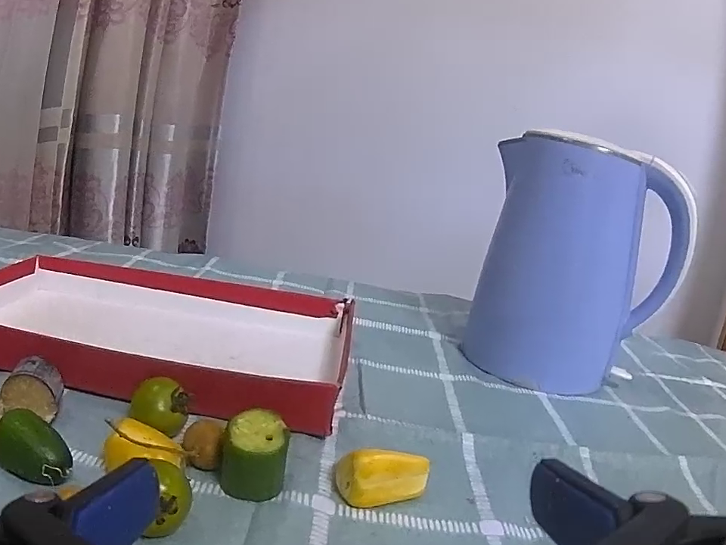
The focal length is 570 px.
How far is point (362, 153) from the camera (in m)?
1.298
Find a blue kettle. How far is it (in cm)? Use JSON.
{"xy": [553, 312], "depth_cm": 47.4}
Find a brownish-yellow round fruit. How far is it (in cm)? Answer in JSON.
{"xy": [204, 435], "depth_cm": 28.6}
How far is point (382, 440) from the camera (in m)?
0.357
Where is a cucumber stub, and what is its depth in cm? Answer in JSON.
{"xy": [250, 456], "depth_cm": 26.3}
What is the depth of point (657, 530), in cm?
7.3
